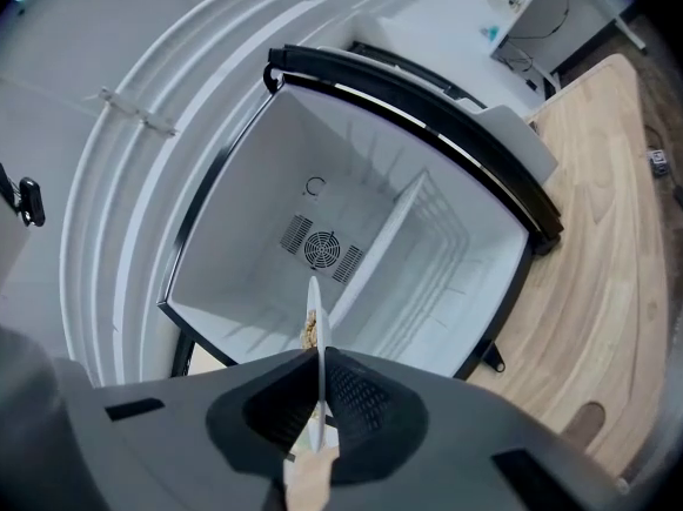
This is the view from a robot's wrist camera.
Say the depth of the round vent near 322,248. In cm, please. That's 40.5 centimetres.
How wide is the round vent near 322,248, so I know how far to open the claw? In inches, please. Around 3.2 inches across.
